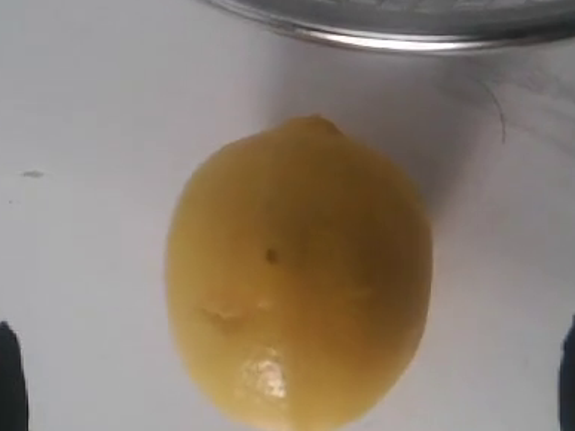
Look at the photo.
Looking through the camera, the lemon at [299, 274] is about 0.13 metres away.
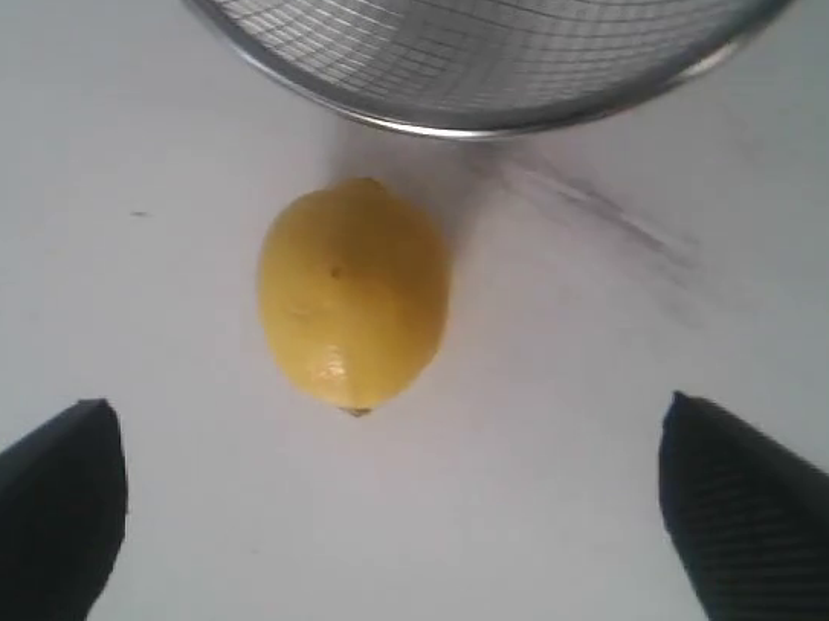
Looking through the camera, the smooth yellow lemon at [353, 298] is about 0.20 metres away.
